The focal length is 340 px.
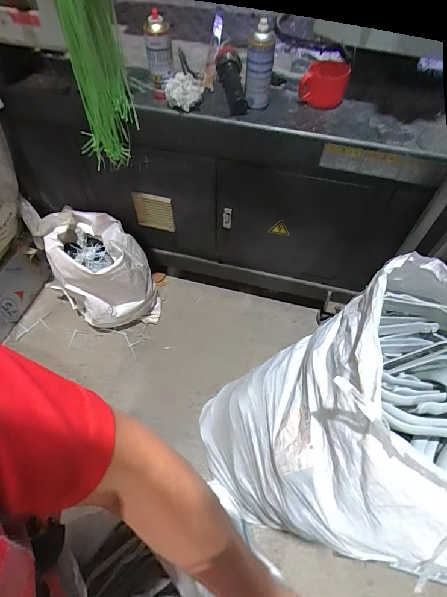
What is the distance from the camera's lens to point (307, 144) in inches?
32.60

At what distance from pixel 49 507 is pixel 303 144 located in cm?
85.8

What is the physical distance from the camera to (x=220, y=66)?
869 mm

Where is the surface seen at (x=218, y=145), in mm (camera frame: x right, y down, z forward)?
(-14, -420, 922)

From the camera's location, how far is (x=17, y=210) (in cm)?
130.2

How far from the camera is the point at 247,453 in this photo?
76.9cm

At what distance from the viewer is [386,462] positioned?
43.4cm

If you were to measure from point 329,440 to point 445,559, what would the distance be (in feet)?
0.607

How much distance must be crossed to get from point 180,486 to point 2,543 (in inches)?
5.33

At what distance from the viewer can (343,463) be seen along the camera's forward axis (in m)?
0.482

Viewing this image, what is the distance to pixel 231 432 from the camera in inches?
33.76

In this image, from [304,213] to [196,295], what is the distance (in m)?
0.614

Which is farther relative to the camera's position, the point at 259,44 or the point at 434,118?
the point at 434,118

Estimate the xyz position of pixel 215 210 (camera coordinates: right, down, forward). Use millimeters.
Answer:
(-28, -325, 1249)

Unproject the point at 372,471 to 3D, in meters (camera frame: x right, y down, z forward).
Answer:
(0.194, 0.225, 0.437)

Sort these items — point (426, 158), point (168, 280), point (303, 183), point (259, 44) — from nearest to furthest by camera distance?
point (259, 44), point (426, 158), point (303, 183), point (168, 280)

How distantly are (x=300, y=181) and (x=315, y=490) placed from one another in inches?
30.50

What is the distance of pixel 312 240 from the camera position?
119.1cm

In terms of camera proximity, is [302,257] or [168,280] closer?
[302,257]

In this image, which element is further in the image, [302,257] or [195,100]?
[302,257]

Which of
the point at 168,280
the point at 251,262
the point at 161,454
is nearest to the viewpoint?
the point at 161,454

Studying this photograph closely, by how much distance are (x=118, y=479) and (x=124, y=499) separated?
0.077 feet

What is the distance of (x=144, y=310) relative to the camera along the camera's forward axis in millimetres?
1397
